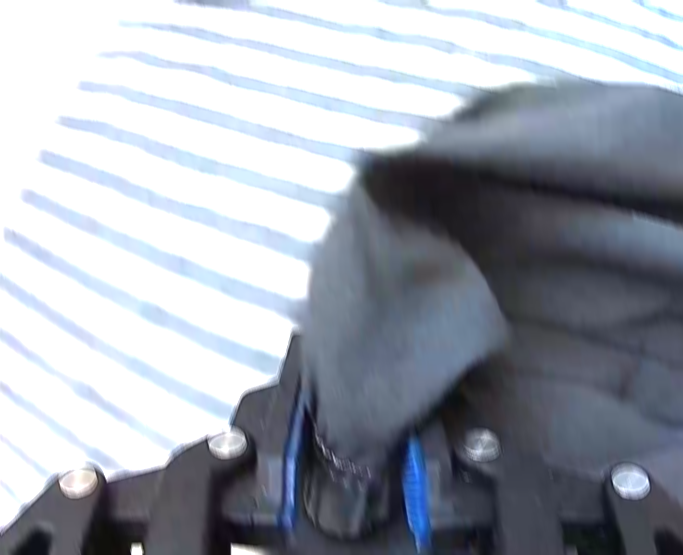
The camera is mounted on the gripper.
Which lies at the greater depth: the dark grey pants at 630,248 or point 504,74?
Probably point 504,74.
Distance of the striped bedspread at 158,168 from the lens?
Depth: 229 mm.
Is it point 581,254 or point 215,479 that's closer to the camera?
That's point 215,479.
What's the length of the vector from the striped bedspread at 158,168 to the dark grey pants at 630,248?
Looks like 210 mm.
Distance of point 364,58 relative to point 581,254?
143 mm or so.
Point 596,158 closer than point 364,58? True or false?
True
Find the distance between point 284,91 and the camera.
229 mm or so.
